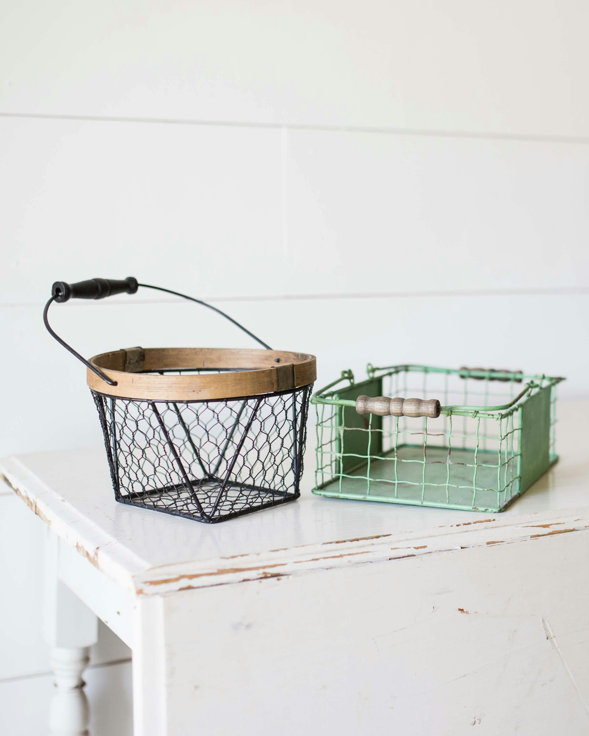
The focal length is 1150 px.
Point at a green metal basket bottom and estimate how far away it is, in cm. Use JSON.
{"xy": [432, 482], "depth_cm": 121.7}
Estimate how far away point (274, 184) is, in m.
1.576
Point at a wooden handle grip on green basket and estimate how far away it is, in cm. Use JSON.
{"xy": [398, 406], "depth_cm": 108.8}
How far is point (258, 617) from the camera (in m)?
1.005
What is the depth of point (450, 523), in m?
1.080
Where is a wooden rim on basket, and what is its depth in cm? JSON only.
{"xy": [199, 385], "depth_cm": 106.4}
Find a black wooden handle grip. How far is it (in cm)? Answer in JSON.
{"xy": [93, 288], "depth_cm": 114.7}
